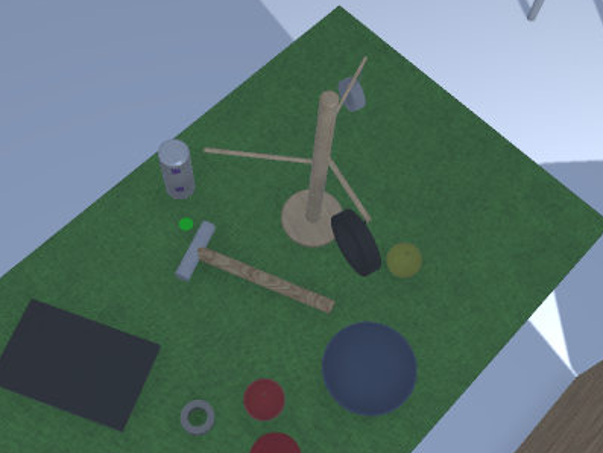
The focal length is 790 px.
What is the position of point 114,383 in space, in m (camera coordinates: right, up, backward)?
(-0.305, -0.257, -1.292)

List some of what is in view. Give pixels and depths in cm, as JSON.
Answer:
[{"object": "box", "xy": [75, 365], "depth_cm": 130.2}]

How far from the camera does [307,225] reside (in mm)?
1434

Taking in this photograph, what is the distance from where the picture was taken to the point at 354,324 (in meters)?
1.327

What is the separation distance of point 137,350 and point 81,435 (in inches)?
6.29

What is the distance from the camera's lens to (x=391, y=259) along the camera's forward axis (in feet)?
4.529

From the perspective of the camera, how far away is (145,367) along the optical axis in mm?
1306

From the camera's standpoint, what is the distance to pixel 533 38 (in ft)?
8.143

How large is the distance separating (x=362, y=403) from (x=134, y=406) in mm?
376

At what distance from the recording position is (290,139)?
1.524 m

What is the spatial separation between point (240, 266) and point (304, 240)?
0.415 feet

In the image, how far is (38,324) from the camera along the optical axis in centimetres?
132.8

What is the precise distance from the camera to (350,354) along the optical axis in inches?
53.01

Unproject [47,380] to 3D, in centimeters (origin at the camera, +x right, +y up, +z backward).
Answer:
(-41.2, -25.1, -129.0)
